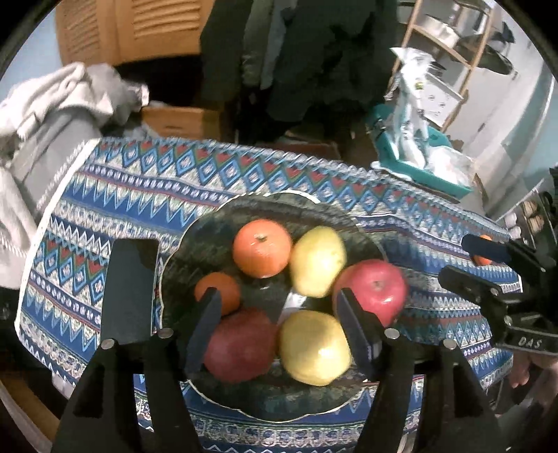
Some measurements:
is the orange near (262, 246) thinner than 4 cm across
Nope.
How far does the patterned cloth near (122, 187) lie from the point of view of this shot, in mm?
256 mm.
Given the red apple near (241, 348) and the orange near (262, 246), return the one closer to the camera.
The red apple.
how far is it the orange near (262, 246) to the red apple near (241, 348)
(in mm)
101 mm.
